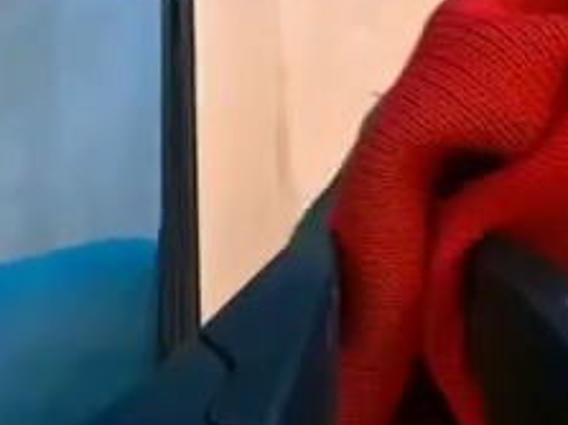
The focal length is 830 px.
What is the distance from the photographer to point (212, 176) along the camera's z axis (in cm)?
37.8

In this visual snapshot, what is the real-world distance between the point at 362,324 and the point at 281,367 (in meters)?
0.032

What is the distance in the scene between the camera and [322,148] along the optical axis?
344 mm

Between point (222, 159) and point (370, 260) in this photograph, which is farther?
point (222, 159)

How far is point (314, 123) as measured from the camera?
0.349 metres

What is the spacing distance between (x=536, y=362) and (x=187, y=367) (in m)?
0.034

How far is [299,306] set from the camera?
0.082m

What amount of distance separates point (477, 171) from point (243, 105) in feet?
0.927

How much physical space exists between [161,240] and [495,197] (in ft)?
0.983

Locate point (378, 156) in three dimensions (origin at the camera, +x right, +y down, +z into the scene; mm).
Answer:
(12, -7, 100)

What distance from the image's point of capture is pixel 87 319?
0.669 m

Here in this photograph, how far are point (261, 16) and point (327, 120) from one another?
7.1cm

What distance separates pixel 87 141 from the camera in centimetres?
176.1

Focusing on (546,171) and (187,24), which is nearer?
(546,171)

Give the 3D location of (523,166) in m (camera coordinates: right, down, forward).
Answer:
(0.029, -0.005, 0.097)

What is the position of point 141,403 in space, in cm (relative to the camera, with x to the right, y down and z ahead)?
(-1.1, 1.4, 6.6)

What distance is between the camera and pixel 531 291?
8.5 centimetres

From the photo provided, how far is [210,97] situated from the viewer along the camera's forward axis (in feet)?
1.284

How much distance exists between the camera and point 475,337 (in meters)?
0.101

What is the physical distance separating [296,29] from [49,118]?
5.209 ft
